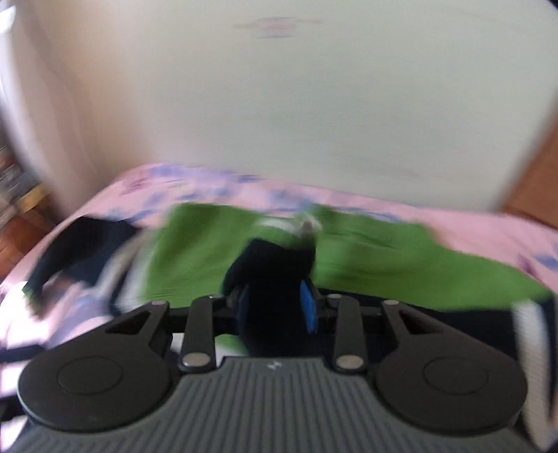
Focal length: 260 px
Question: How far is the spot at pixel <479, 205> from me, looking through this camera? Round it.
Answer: around 24 centimeters

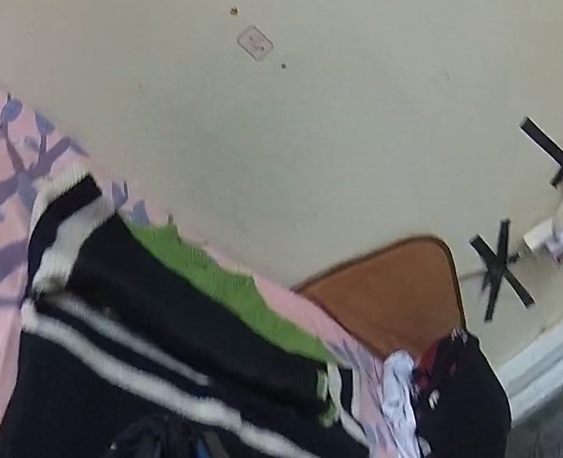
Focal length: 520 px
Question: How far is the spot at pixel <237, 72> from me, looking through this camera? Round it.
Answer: around 54 centimeters

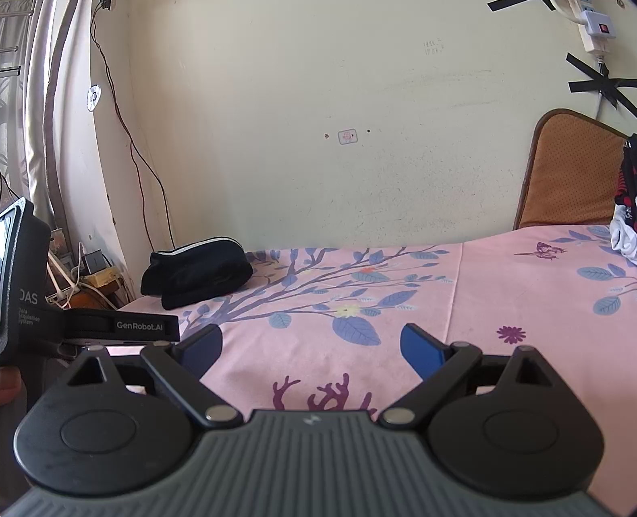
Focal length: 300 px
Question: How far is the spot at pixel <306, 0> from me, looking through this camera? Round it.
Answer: around 43 centimeters

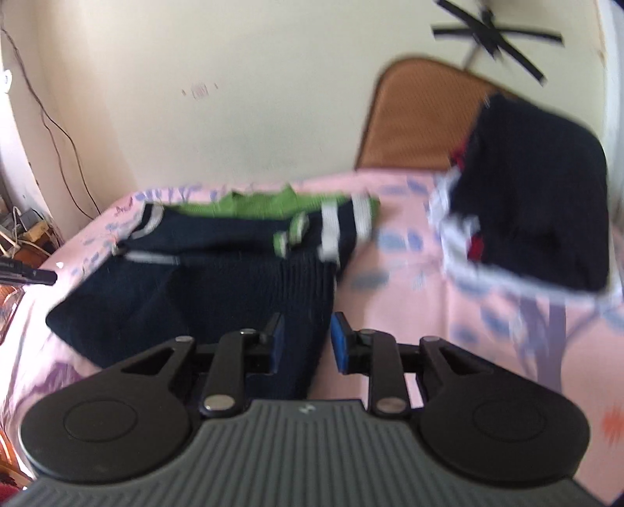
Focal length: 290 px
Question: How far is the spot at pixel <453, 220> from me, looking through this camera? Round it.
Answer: around 26 centimeters

